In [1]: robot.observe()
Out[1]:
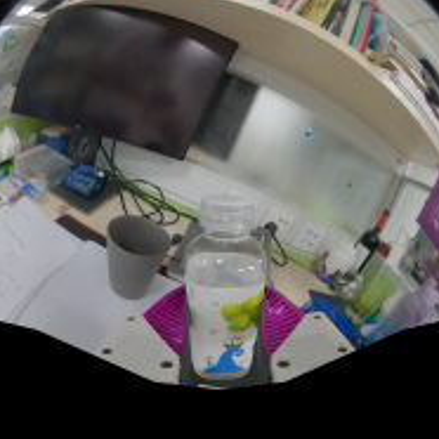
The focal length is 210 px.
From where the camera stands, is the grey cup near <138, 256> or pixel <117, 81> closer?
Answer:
grey cup near <138, 256>
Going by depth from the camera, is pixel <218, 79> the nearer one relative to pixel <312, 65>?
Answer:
No.
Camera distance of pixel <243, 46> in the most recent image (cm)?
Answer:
33.8
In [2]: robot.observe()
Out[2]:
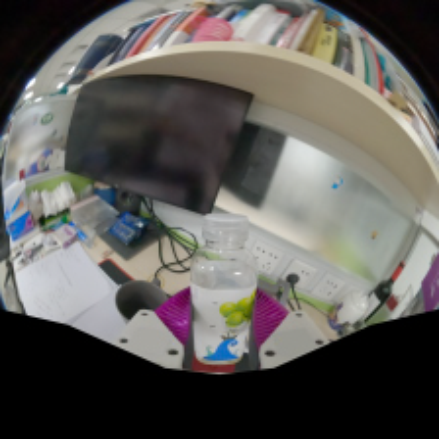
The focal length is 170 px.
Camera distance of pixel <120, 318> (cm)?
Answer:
24.9
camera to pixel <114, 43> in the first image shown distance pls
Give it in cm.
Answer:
26.8
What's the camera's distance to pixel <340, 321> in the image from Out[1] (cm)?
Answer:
38.2
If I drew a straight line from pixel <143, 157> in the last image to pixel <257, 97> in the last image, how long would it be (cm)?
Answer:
30.6
